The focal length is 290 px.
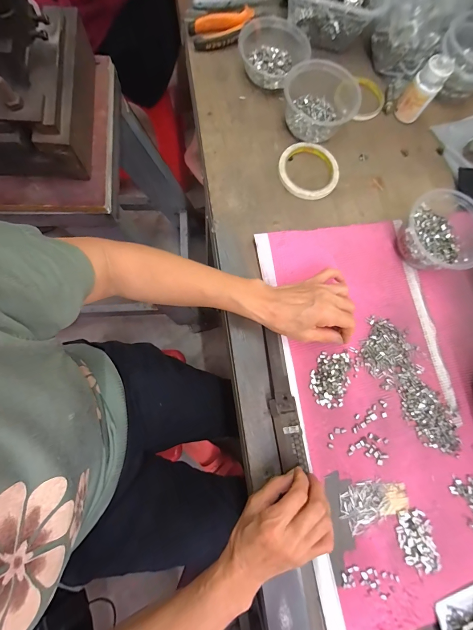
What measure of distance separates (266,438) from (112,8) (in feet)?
3.01

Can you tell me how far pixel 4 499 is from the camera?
0.22 m

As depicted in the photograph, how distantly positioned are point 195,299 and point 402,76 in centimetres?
55.1

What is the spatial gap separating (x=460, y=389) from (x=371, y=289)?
186 millimetres

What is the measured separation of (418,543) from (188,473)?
1.232 ft

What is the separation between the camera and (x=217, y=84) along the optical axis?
48.1 centimetres

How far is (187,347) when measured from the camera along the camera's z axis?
1.10 meters

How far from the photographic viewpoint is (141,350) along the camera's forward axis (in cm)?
57.9

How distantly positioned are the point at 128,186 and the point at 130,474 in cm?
103.9

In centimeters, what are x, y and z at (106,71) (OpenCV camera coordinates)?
(-22.7, -42.6, 50.2)

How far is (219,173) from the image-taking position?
44.9 centimetres

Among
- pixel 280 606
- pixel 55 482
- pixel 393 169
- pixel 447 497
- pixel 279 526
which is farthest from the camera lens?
pixel 393 169

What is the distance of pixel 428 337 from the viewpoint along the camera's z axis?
420mm

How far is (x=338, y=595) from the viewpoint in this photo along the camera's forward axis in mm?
340

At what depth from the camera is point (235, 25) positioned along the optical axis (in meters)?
0.49

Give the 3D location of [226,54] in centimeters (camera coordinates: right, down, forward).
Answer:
(-1.6, -45.0, 49.4)

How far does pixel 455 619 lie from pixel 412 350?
320 millimetres

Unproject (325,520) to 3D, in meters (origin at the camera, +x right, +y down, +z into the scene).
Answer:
(0.095, 0.221, 0.308)

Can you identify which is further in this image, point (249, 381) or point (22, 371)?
point (249, 381)

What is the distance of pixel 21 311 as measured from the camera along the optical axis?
236 millimetres

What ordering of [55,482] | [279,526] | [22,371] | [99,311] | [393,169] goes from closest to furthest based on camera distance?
[22,371] < [55,482] < [279,526] < [393,169] < [99,311]

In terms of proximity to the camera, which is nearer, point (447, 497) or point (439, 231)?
point (447, 497)

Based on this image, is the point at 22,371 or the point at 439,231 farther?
the point at 439,231
